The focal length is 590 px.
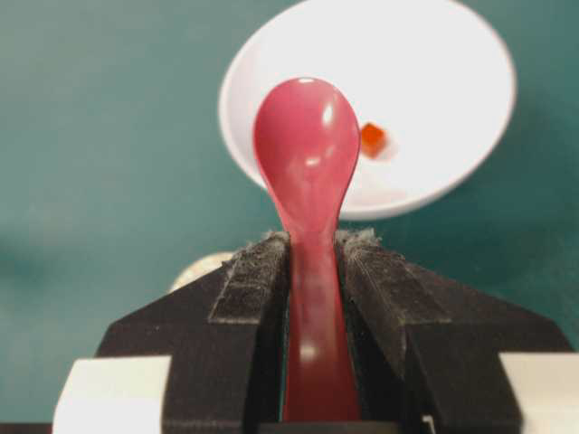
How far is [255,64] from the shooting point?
347mm

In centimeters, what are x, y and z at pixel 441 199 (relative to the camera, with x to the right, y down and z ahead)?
(9.2, -1.5, 34.7)

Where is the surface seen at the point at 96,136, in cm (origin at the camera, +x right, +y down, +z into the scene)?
(-13.3, -6.2, 41.2)

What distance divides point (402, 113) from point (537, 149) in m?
0.084

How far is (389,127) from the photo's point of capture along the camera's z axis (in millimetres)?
365

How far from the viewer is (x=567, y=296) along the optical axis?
308mm

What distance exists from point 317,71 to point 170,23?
0.495ft

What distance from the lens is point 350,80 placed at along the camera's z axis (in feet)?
1.230

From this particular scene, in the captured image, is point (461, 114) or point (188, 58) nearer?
point (461, 114)

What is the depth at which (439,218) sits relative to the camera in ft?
1.119

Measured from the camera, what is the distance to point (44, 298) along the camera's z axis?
0.356 m

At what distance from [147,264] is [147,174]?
0.218 ft

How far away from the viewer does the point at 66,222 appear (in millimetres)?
381

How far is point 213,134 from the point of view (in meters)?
0.397

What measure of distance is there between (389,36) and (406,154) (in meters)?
0.074

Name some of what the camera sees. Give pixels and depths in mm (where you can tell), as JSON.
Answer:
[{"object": "bowl", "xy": [433, 71], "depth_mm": 356}, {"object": "spoon", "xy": [308, 154]}]

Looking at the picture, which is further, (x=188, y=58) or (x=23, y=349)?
(x=188, y=58)

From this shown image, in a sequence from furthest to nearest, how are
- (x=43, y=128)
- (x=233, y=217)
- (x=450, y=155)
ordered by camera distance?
(x=43, y=128)
(x=233, y=217)
(x=450, y=155)
